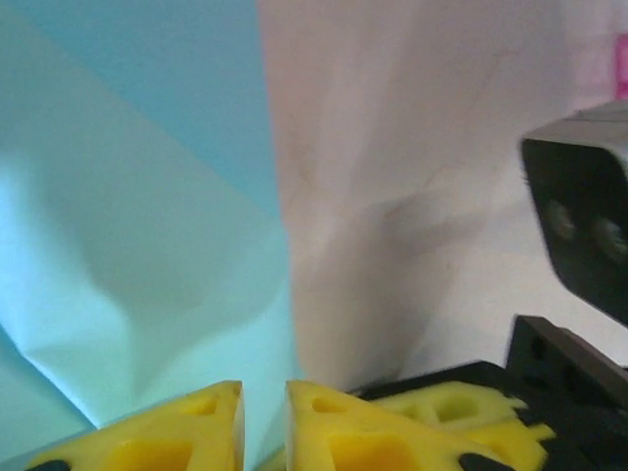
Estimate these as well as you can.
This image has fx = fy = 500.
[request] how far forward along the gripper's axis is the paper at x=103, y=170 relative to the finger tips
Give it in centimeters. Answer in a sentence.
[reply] The gripper's remaining advance to be level with the paper at x=103, y=170 is 1.0 cm.
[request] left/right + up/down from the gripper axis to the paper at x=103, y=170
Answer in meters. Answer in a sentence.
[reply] The sideways and vertical offset from the gripper's axis to the paper at x=103, y=170 is 0.027 m left and 0.043 m up.
